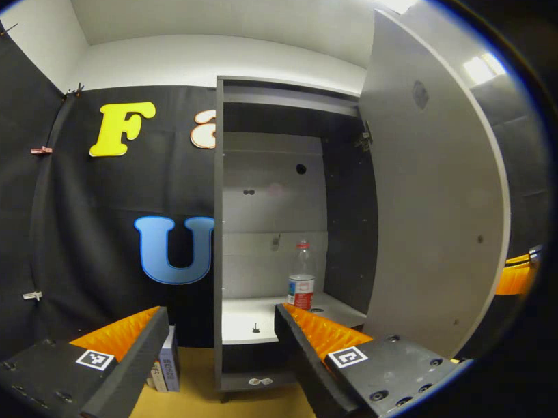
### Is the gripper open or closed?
The gripper is open.

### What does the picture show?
A gripper with two orange-padded fingers faces an open gray cabinet holding a plastic bottle with a red cap, with large colorful letters on a black backdrop to the left.

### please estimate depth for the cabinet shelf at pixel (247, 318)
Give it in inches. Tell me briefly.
Approximately 18.5 inches.

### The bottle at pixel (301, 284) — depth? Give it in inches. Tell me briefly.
Roughly 19.3 inches.

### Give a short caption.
Gripper facing a bottle in an open cabinet

